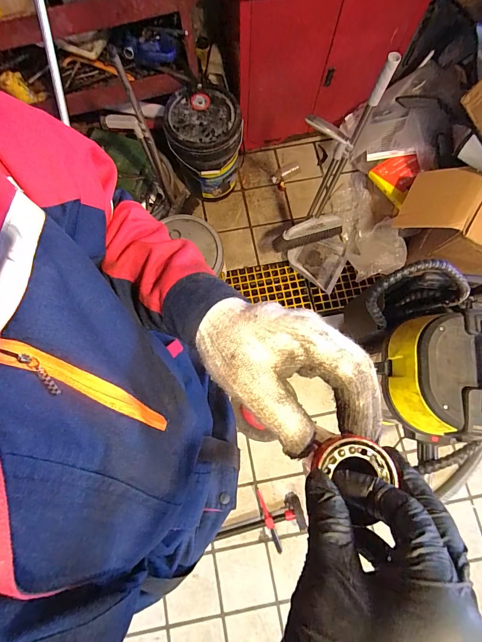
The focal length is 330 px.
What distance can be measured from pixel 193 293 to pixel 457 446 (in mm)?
1018

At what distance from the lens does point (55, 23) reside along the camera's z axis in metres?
1.076

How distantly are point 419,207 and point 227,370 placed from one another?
47.78 inches

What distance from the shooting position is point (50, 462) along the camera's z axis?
0.208 meters

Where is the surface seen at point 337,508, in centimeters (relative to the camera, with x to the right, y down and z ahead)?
(5.6, 10.8, 20.1)

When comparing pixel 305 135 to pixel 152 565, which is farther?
pixel 305 135

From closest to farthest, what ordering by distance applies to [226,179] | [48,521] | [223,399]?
[48,521], [223,399], [226,179]

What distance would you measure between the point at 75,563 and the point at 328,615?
0.176m

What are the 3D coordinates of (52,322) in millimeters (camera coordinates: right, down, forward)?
(-114, 0, 202)

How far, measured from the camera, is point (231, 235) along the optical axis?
1.686 m

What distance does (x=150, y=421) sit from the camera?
282 mm

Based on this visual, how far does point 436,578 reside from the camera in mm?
161

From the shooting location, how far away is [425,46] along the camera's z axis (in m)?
1.461

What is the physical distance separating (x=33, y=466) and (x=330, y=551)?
6.67 inches

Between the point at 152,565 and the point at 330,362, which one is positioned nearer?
the point at 330,362

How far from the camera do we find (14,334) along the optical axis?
19.1 cm

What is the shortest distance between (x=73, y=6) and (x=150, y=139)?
52.7 cm

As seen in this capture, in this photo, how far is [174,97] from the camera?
4.409ft

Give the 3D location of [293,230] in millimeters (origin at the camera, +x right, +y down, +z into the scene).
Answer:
(204, -361, 1300)

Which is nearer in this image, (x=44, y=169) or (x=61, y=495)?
(x=61, y=495)

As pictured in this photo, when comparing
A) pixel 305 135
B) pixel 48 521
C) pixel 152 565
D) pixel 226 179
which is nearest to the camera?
pixel 48 521

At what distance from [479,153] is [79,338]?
1267 mm

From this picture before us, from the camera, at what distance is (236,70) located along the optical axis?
5.378 feet
